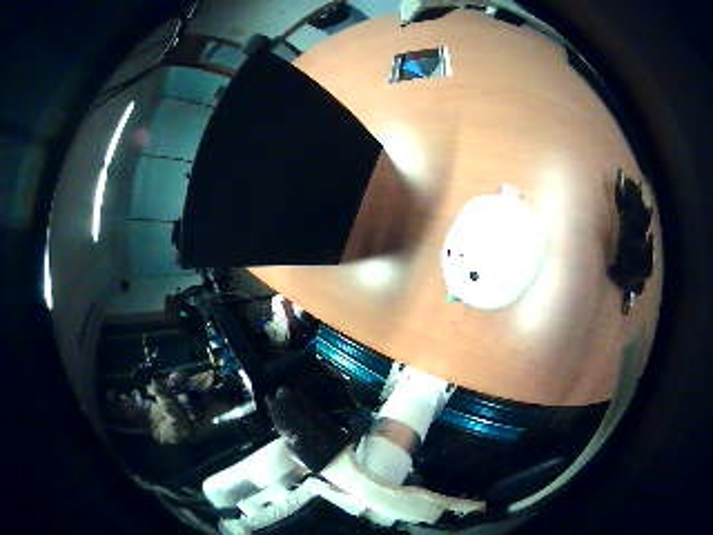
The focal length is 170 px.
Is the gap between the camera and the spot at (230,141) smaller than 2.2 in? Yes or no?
no

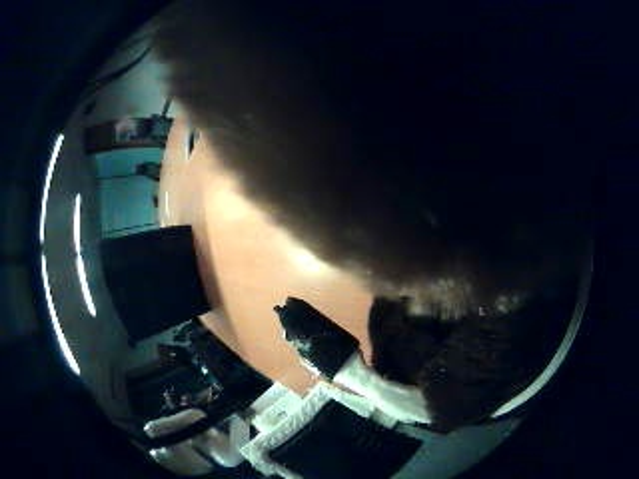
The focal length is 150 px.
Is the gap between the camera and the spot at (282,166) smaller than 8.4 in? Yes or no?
yes

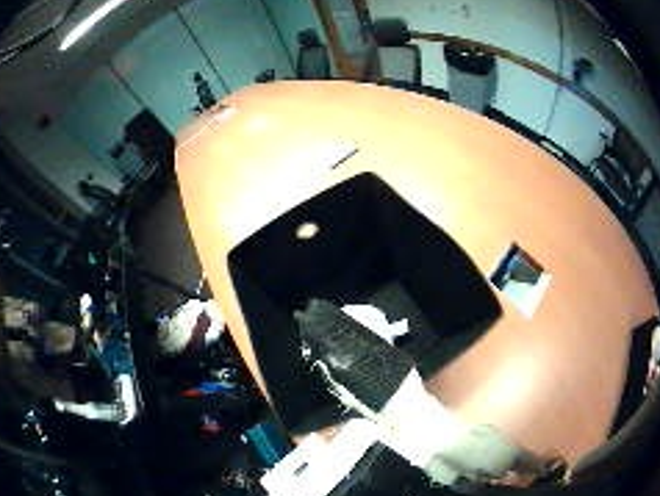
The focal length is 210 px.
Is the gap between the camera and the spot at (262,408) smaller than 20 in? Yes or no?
no

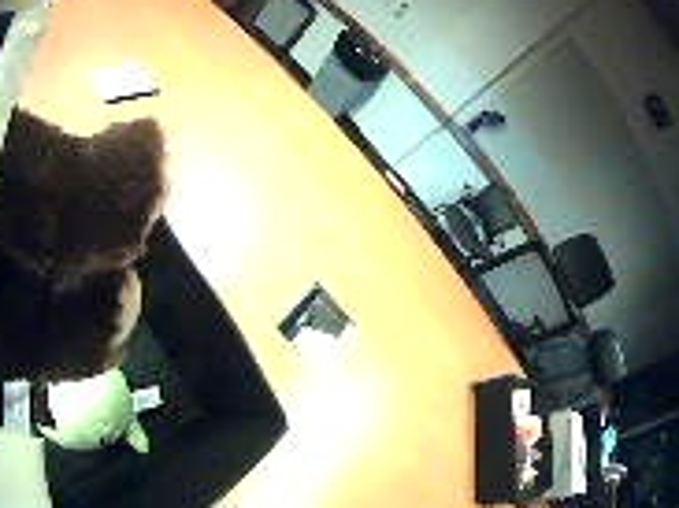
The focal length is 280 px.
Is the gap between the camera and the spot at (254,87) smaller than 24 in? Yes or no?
no

